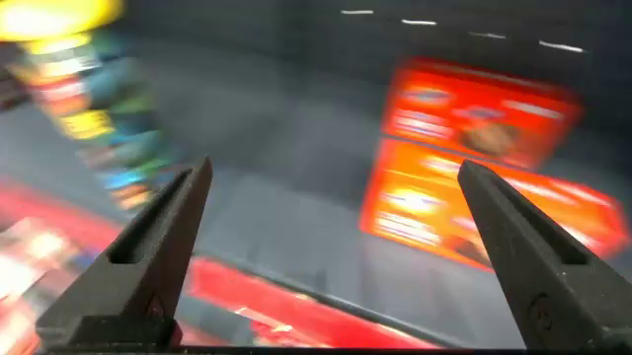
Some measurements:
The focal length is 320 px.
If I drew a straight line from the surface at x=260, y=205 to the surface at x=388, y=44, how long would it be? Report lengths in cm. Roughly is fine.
I'd say 27 cm.
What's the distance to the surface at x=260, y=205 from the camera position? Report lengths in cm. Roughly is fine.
Roughly 38 cm from the viewpoint.
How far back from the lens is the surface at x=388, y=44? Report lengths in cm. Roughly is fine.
The camera is 43 cm from the surface at x=388, y=44.
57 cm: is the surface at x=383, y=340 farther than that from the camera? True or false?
False.
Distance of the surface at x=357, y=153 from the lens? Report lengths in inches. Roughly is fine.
About 18 in from the camera.
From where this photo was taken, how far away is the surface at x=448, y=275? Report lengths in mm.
Estimated at 330 mm.
